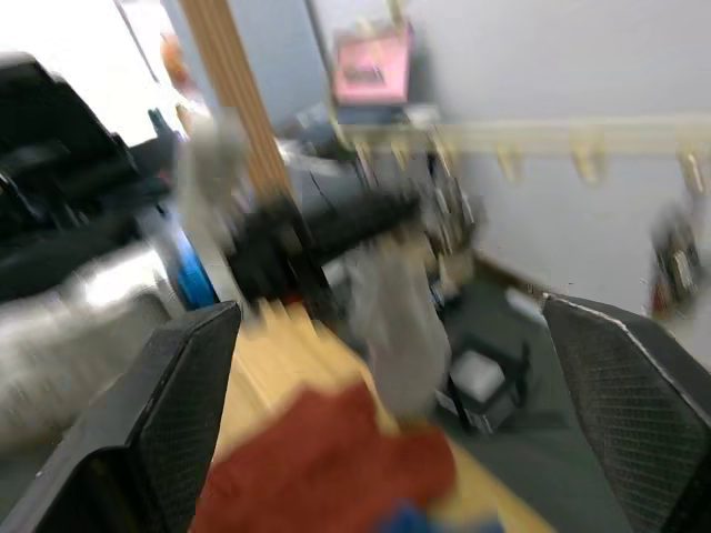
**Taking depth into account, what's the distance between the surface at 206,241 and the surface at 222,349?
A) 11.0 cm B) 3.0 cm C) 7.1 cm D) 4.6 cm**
A

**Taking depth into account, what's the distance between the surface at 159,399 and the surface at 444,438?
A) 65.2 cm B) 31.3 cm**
B

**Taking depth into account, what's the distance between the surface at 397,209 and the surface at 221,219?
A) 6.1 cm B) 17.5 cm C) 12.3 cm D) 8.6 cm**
D

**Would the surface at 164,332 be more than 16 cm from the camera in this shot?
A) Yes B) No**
B

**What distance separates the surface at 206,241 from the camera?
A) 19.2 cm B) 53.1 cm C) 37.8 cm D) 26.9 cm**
A

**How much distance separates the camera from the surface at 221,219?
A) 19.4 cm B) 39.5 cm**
A

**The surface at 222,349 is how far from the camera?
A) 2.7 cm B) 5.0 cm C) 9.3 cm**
C

